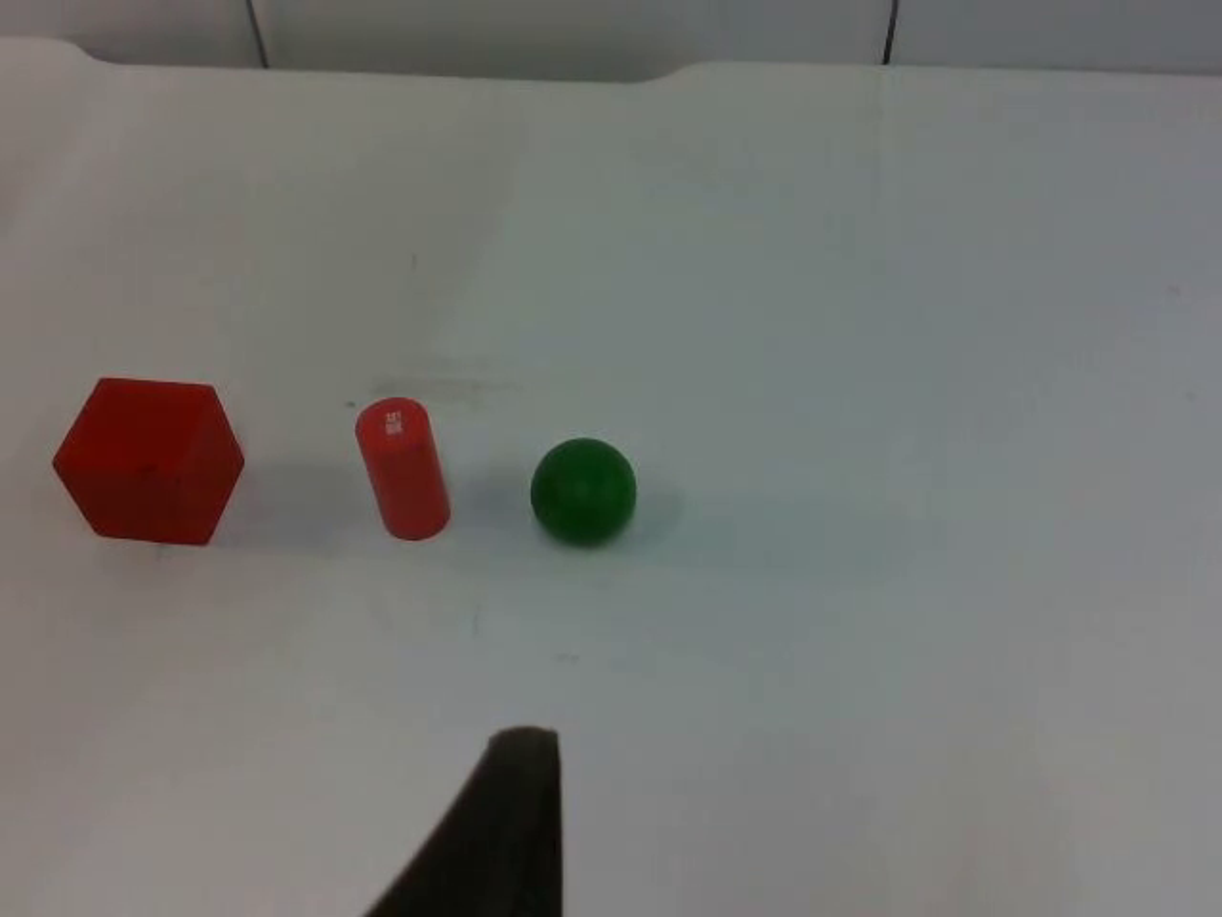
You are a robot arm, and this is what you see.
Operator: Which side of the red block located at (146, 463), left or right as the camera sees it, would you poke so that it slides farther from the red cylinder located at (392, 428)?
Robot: right
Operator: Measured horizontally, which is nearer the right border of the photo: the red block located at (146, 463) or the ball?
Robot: the ball
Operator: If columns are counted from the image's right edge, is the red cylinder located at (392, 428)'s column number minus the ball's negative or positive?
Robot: positive
